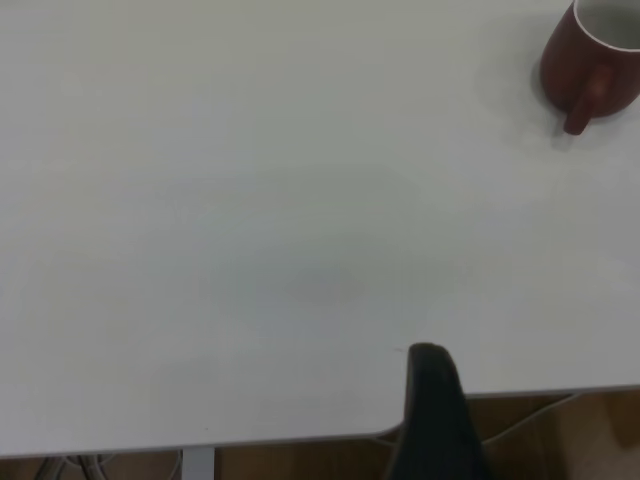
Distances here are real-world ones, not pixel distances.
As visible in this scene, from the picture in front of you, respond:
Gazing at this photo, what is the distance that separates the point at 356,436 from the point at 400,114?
29.5cm

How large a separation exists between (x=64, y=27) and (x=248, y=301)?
1.149ft

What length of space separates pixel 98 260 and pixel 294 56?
0.269m

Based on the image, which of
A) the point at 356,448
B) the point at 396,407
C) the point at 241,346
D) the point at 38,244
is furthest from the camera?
the point at 356,448

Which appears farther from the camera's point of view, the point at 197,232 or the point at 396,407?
the point at 197,232

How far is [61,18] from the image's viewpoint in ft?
2.032

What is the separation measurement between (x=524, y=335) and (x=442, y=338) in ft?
0.211

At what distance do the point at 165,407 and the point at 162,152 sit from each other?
228 mm

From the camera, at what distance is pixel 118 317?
487 mm

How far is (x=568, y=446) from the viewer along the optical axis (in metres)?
1.253

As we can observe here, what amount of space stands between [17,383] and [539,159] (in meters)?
0.469

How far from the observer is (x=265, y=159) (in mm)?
551

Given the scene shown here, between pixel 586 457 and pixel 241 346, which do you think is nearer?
pixel 241 346

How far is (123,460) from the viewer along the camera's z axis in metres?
1.258

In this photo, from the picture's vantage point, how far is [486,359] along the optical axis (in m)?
0.475

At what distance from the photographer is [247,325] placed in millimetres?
485

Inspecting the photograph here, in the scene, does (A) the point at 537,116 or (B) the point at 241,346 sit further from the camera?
(A) the point at 537,116

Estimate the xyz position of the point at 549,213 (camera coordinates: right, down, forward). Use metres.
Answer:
(0.192, -0.029, 0.531)

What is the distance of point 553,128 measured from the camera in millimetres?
568

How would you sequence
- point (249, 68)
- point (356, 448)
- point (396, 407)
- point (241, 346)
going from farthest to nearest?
point (356, 448) > point (249, 68) > point (241, 346) > point (396, 407)

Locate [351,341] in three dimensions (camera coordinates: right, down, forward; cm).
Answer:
(1.9, 7.4, 48.1)

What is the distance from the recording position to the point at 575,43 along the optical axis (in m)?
0.516

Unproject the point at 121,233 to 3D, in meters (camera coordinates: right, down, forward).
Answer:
(-0.173, -0.012, 0.518)
